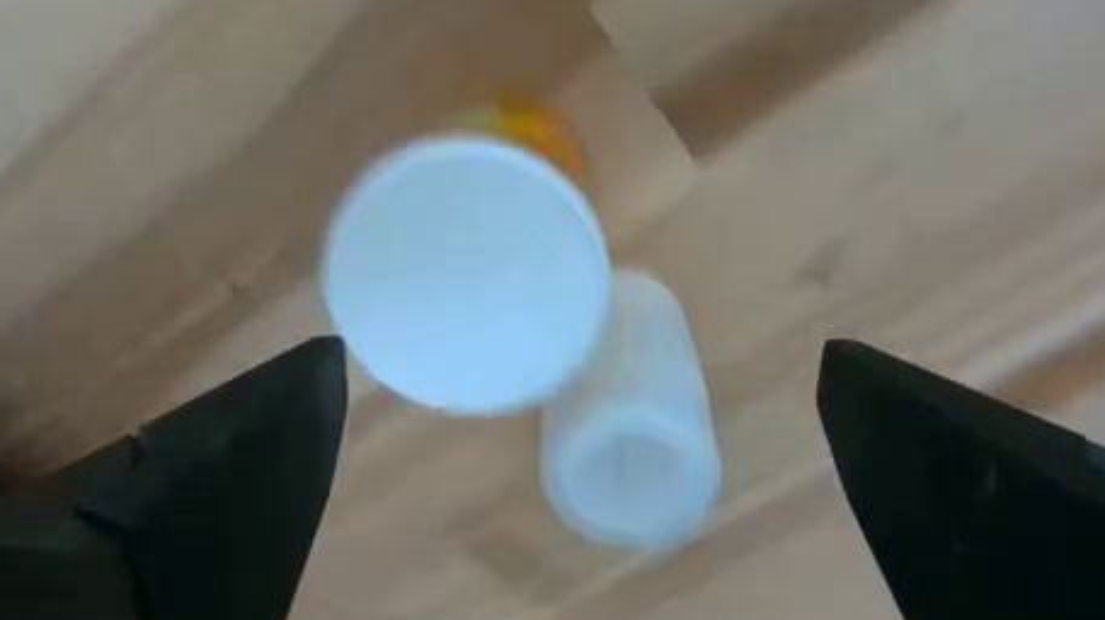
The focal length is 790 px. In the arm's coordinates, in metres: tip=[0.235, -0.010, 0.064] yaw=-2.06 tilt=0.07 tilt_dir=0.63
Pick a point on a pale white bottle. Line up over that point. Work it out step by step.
Pale white bottle: at (631, 434)
Where the gripper would land: (594, 219)
Offset right in the image ≈ 0.006 m
Offset up in the image ≈ -0.020 m
Image right, in the arm's axes = (cos(yaw), sin(yaw)) = (cos(-2.06), sin(-2.06)) = (-0.470, -0.883)
Image up, in the arm's axes = (-sin(yaw), cos(yaw)) = (0.883, -0.470)
Move = offset right * image right + offset up * image up = 0.006 * (-0.470, -0.883) + (-0.020) * (0.883, -0.470) = (-0.020, 0.004) m
Target = tip + move = (0.235, -0.010) + (-0.020, 0.004) = (0.215, -0.006) m
Distance to move = sqrt((-0.020)^2 + 0.004^2) = 0.02040 m
Lined up already (within 0.02 m)? 0.02040 >= 0.02, so no
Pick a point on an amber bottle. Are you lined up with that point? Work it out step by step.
Amber bottle: at (471, 267)
Where the gripper would land: (594, 219)
Offset right in the image ≈ -0.018 m
Offset up in the image ≈ 0.015 m, ignoring height (the point only appears below the landing spot because of the viewpoint)
Image right, in the arm's axes = (cos(yaw), sin(yaw)) = (cos(-2.06), sin(-2.06)) = (-0.470, -0.883)
Image up, in the arm's axes = (-sin(yaw), cos(yaw)) = (0.883, -0.470)
Move = offset right * image right + offset up * image up = -0.018 * (-0.470, -0.883) + 0.015 * (0.883, -0.470) = (0.022, 0.009) m
Target = tip + move = (0.235, -0.010) + (0.022, 0.009) = (0.257, -0.001) m
Distance to move = sqrt(0.022^2 + 0.009^2) = 0.024 m
Lined up (within 0.02 m)? 0.024 >= 0.02, so no
